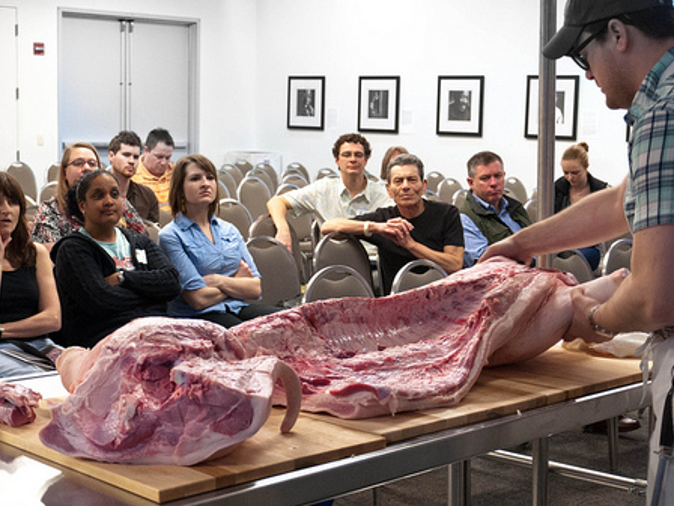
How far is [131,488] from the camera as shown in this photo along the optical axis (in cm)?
156

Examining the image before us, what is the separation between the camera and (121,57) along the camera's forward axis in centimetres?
1448

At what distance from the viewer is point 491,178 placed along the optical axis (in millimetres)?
5859

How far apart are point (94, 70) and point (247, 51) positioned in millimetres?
2428

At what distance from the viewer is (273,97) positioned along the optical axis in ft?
51.1

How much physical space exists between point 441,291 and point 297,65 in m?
13.1

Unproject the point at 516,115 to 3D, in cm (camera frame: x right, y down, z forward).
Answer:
(220, -169, 1262)

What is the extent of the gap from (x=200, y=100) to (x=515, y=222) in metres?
9.78

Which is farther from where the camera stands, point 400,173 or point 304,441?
point 400,173

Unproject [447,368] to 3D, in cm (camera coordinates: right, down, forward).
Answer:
(23, 24, 216)

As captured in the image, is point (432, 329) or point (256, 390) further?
point (432, 329)

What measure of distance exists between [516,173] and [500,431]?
1094 cm

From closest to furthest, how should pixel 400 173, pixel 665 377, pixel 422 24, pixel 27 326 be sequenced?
pixel 665 377 < pixel 27 326 < pixel 400 173 < pixel 422 24

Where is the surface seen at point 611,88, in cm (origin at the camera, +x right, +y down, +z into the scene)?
(51, -30, 189)

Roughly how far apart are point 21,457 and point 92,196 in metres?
2.54

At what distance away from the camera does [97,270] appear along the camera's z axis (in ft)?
13.3

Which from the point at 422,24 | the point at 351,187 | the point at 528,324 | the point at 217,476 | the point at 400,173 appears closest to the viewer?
the point at 217,476

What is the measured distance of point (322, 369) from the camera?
6.92 ft

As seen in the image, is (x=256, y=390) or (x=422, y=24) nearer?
(x=256, y=390)

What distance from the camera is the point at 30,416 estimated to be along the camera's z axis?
6.26 feet

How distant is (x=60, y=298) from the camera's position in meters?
4.10

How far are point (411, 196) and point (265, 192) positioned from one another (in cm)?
432

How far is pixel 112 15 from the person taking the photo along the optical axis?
14.3m
